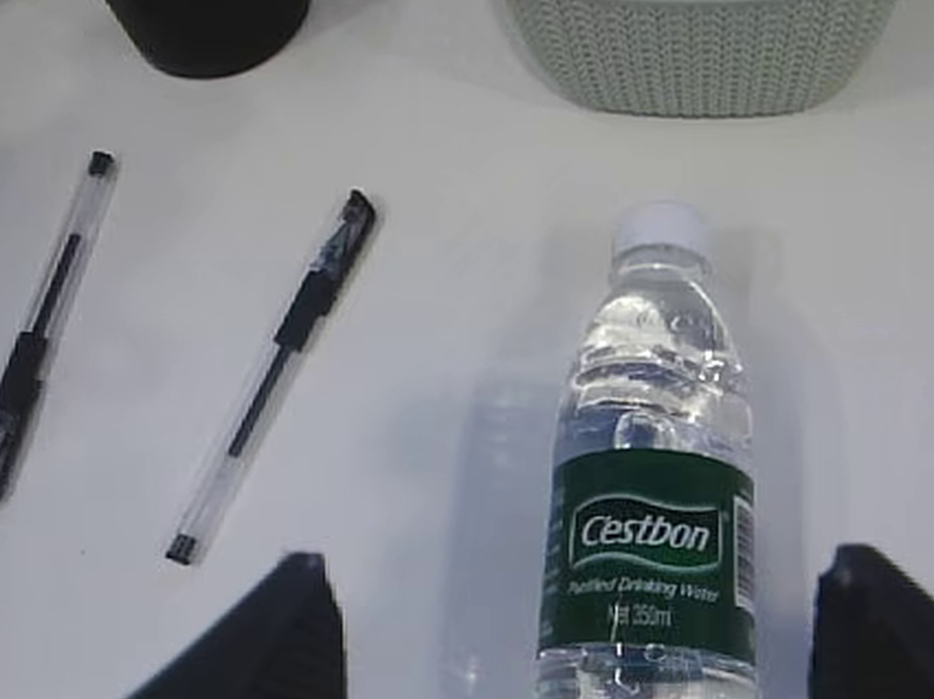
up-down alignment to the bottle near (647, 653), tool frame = down by 110mm
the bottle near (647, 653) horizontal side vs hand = right
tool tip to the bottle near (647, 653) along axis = 118mm
